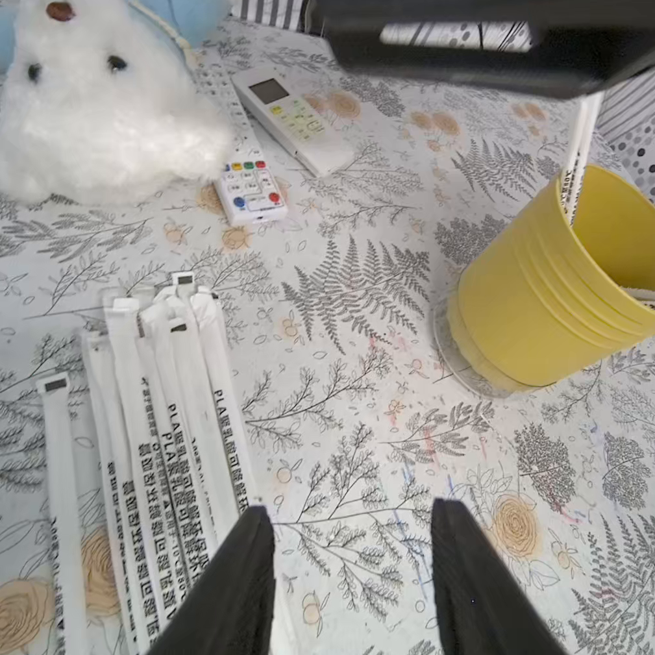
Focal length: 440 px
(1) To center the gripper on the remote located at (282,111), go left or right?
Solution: Left
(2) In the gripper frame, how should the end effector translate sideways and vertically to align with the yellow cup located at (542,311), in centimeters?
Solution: 12.3cm right, then 5.9cm down
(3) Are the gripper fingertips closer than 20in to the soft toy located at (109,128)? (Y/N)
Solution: Y
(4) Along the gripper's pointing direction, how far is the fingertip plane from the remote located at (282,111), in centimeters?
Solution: 37.5cm
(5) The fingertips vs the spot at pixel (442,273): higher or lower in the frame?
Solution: Lower
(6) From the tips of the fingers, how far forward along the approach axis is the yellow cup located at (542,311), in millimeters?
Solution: 176mm
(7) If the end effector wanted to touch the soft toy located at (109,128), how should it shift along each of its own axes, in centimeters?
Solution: 14.0cm left, then 4.3cm up, then 20.3cm forward
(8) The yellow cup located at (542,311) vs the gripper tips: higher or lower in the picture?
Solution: Higher
